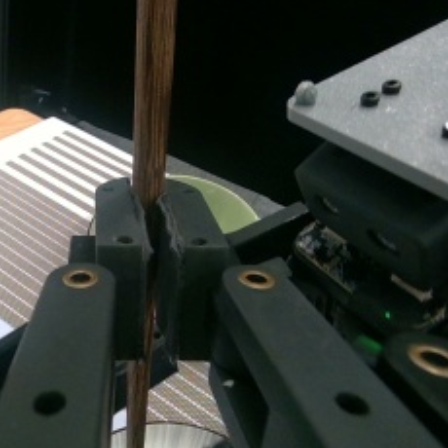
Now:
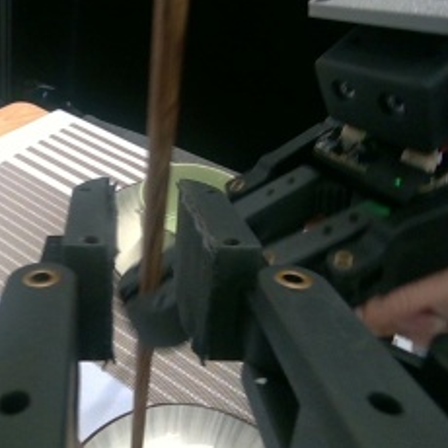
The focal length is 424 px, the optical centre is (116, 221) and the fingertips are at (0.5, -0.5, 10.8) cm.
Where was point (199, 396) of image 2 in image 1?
[188, 413]
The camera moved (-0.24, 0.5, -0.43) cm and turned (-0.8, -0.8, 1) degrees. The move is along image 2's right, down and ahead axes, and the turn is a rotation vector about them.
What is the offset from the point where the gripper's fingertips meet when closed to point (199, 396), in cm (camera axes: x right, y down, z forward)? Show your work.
In image 1: (188, 413)
Lens distortion: small
With the camera's turn undone = (188, 413) rotated by (0.8, 0.8, -1) degrees = (197, 405)
Parallax in y = 405 - 396 = 9 px, too small to triangulate
Depth by eye ~ 31.9 cm
Right of the camera = (x - centre x) * depth / focal length = (199 - 116) * 31.9 / 424 = 6.2 cm
Down from the camera = (y - centre y) * depth / focal length = (396 - 221) * 31.9 / 424 = 13.2 cm
From the fingertips = (right, down, depth) - fingertips = (6.2, 13.2, 31.9) - (0.5, -0.5, 10.8) = (5.7, 13.7, 21.1) cm
Is that point where the fingertips would close? no
